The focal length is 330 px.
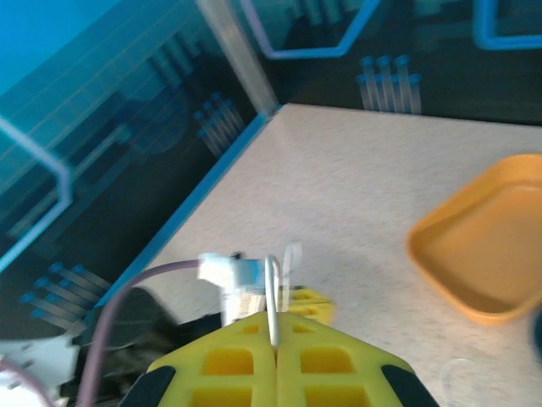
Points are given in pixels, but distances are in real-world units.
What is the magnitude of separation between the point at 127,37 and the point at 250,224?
45.1 cm

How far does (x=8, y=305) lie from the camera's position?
0.629 metres

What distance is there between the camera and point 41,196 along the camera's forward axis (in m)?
0.622

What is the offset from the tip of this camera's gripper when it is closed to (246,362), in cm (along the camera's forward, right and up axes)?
(-2.1, -0.7, 0.1)

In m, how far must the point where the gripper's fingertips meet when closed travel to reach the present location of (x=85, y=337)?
0.260

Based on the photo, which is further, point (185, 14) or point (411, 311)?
point (185, 14)

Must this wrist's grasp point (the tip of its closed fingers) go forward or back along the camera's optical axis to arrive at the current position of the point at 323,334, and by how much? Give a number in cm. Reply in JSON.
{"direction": "back", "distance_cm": 1.7}

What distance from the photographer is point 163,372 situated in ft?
0.204

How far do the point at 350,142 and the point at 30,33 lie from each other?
2.033ft

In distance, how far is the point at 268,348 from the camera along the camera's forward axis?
7.1 cm

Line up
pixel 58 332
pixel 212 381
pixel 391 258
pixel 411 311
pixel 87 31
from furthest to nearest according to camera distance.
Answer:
1. pixel 58 332
2. pixel 87 31
3. pixel 391 258
4. pixel 411 311
5. pixel 212 381

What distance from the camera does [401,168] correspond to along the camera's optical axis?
2.046 feet

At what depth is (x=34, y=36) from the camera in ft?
1.826

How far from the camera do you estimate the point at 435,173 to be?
58.6cm

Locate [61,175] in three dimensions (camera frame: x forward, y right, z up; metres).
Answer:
(0.638, -0.409, 0.060)

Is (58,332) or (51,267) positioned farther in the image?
(58,332)

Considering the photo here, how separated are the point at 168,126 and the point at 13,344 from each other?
0.565 meters

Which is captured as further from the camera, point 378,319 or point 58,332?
point 58,332

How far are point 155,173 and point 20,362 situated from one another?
1.753 feet

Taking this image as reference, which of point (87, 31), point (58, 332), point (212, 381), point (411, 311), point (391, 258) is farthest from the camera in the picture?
point (58, 332)

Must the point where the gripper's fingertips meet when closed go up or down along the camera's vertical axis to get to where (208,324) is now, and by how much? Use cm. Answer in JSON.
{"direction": "down", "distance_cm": 8.4}

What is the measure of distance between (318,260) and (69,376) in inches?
15.26

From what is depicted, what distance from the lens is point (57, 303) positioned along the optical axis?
0.694 m

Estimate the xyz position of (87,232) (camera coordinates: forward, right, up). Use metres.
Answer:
(0.702, -0.394, -0.055)

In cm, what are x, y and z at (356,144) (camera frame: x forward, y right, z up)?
(71.3, 18.1, 13.4)

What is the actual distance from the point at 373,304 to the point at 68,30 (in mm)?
698

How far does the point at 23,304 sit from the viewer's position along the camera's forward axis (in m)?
0.647
